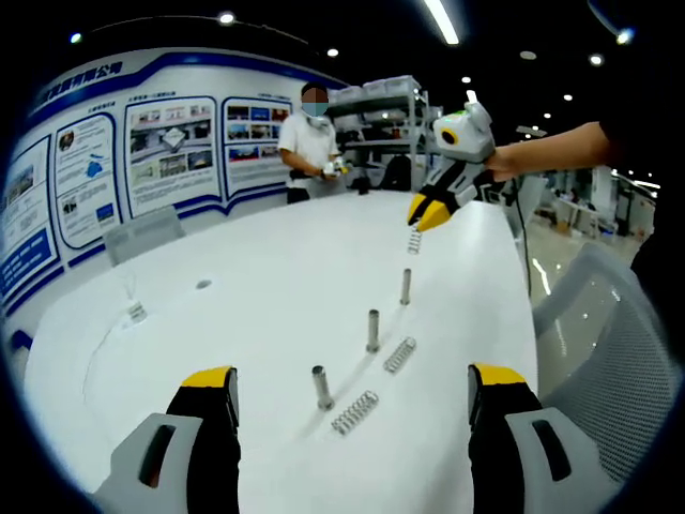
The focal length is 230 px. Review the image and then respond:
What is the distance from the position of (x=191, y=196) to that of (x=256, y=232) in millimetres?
1532

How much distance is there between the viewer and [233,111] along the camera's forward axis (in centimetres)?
171.9

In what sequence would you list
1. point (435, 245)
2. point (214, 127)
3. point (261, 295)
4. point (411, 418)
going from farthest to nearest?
point (214, 127)
point (435, 245)
point (261, 295)
point (411, 418)

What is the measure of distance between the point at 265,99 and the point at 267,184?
1.05 m

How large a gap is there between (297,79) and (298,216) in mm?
2511

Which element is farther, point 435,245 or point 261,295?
point 435,245

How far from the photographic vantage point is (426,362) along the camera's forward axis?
238 millimetres

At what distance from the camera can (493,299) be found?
33.9 cm

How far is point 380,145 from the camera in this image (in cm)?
220.7

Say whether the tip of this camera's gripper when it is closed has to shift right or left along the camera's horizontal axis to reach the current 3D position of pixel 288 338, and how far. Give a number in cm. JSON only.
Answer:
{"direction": "left", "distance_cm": 8.4}

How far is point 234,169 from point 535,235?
4.61 meters

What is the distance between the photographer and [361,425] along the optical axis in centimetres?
17.0

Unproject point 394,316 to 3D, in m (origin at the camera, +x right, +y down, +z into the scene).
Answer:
(0.067, 0.080, 0.324)

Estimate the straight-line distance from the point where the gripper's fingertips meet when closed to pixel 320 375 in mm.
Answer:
66

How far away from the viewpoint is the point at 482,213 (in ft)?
3.31

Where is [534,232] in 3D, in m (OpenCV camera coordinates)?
(3.371, -0.533, 3.081)

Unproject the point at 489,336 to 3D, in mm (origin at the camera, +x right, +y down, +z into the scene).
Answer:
(196, 104, 261)

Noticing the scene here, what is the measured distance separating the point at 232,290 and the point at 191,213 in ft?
6.18

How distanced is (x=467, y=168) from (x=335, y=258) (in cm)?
34.6

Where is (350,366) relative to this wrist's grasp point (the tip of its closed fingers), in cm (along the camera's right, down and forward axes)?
(-0.2, 6.1, 12.5)

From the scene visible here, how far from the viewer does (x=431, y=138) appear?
2.80m

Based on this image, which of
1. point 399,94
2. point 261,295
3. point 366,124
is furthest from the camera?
point 366,124

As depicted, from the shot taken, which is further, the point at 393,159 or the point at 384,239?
the point at 393,159

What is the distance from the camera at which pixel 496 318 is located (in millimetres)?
293

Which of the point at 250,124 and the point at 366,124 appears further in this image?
the point at 366,124

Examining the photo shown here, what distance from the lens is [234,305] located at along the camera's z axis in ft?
1.15

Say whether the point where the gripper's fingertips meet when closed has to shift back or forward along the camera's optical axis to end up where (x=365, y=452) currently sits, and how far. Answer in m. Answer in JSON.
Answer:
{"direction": "forward", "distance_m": 0.028}
